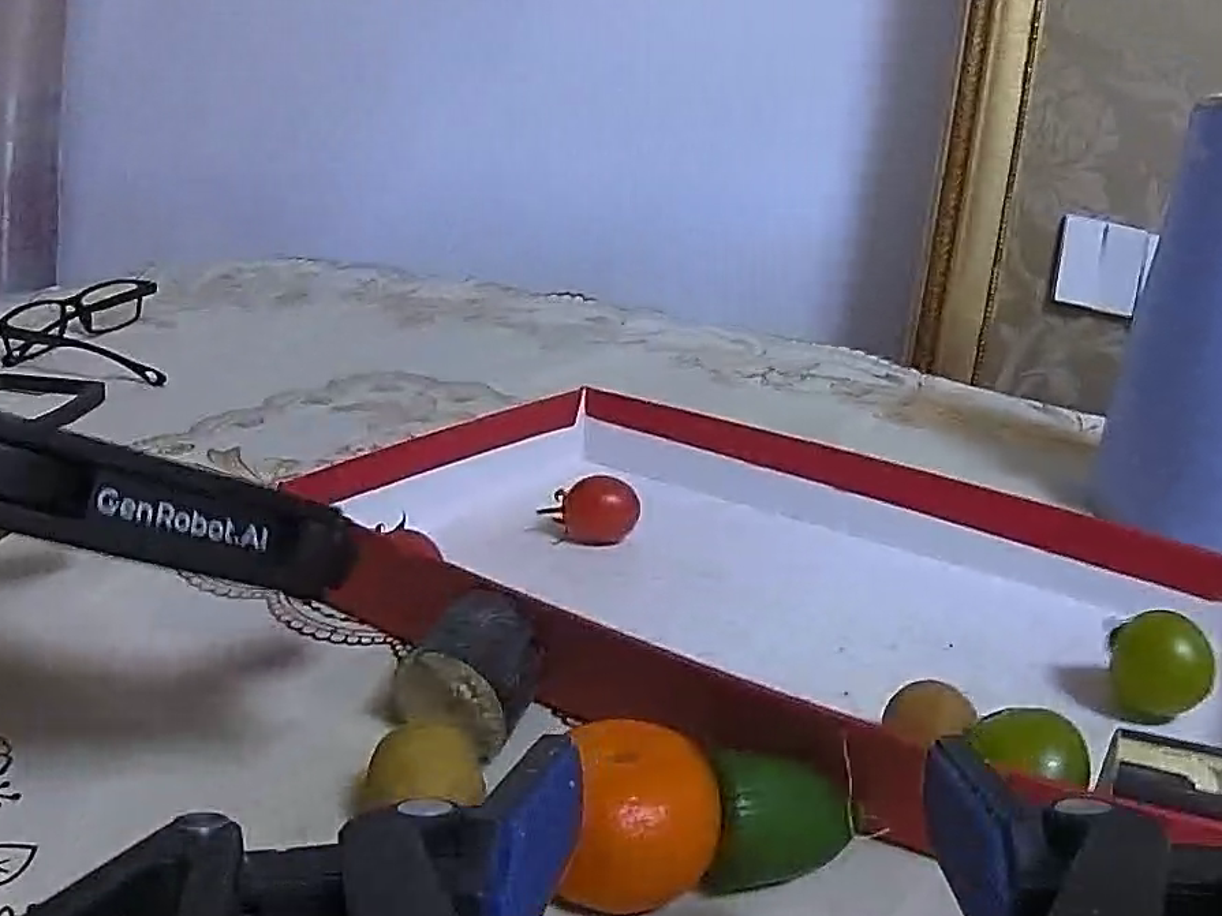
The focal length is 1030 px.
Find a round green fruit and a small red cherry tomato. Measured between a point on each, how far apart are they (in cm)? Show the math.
Round green fruit: at (1158, 664), depth ≈ 29.2 cm
Small red cherry tomato: at (598, 509), depth ≈ 36.9 cm
Offset in the image plane ≈ 18.5 cm
Depth offset = 36.9 - 29.2 = 7.7 cm
Distance = √(offset in the image plane² + depth offset²) = √(18.5² + 7.7²) = 20.0 cm
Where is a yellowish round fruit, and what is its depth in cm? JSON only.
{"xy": [421, 766], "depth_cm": 20.3}
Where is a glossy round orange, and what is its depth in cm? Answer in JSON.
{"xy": [636, 814], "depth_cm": 19.2}
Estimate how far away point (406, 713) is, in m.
0.246
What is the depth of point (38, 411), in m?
0.433
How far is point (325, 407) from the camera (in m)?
0.495
